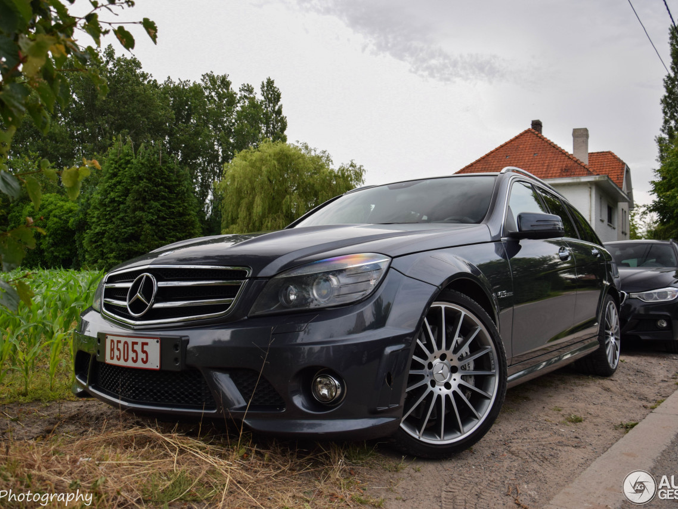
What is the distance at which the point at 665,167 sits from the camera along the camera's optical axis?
2658cm

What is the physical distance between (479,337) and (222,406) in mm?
1323

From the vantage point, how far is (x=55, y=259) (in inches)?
954

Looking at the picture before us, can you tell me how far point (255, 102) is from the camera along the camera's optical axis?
5349cm

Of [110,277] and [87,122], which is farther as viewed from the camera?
[87,122]

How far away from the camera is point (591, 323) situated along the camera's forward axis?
4.54 meters

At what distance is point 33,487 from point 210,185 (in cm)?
5189

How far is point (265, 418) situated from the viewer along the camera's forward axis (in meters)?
2.29

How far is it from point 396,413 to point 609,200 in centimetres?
3145

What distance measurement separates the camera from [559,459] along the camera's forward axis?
2.86 m

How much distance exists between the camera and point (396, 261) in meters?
2.52

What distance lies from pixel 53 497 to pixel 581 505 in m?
1.89

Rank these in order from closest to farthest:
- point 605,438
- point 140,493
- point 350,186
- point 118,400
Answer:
1. point 140,493
2. point 118,400
3. point 605,438
4. point 350,186

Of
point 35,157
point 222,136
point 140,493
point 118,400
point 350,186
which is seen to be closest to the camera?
point 140,493

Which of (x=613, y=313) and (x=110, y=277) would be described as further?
(x=613, y=313)

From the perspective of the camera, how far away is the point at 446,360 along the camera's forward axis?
2711mm

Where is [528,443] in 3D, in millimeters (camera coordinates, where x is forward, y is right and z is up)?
(3082, 1004, -1002)

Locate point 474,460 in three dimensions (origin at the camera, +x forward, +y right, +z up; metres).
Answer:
(2.77, 0.65, -0.98)

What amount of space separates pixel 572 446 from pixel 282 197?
28199 millimetres

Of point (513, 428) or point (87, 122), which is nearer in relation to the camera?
point (513, 428)

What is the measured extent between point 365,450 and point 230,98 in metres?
55.6

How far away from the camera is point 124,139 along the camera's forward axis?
44.0 meters

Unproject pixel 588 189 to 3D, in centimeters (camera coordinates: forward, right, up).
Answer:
(2553, 1097, 286)
